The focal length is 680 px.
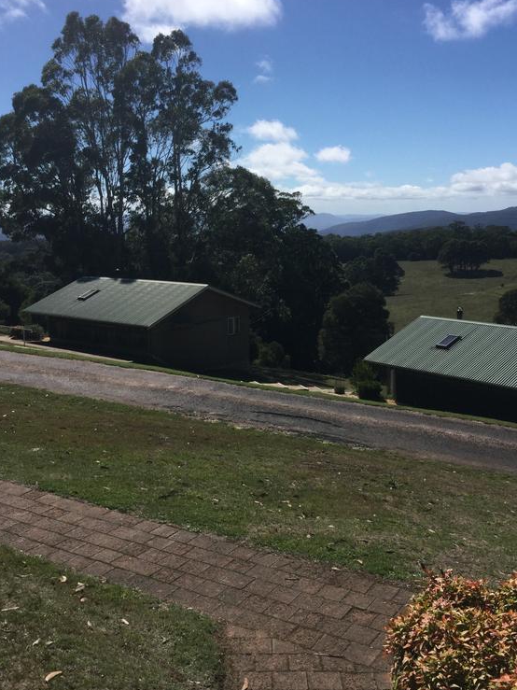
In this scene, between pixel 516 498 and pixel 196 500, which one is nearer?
pixel 196 500

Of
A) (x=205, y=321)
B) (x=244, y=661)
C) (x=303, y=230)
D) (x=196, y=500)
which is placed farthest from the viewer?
(x=303, y=230)

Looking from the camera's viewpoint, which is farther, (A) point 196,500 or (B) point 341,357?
(B) point 341,357

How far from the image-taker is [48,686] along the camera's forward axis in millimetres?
5201

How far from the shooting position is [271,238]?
5369cm

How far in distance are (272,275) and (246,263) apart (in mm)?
4121

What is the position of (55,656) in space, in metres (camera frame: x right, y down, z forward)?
(-1.66, 2.54, 5.59)

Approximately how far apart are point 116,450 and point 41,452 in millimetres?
1350

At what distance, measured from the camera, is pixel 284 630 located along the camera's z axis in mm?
6531

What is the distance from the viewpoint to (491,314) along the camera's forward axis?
79.1 meters

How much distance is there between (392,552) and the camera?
336 inches

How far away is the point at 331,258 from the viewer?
6124 cm

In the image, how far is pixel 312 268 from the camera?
2351 inches

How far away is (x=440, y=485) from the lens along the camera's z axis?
1275cm

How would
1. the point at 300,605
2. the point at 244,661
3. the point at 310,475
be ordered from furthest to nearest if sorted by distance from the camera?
1. the point at 310,475
2. the point at 300,605
3. the point at 244,661

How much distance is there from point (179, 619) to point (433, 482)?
7.69 meters

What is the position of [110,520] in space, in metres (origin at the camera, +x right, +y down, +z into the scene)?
(-1.95, 2.31, 8.98)

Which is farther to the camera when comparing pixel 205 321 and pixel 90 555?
pixel 205 321

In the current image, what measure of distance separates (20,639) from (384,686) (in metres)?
3.11

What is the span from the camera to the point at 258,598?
712 cm

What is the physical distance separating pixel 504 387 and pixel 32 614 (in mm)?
23281

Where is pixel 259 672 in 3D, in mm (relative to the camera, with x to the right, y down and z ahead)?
(12, 2784, 5815)

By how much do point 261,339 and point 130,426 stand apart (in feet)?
126
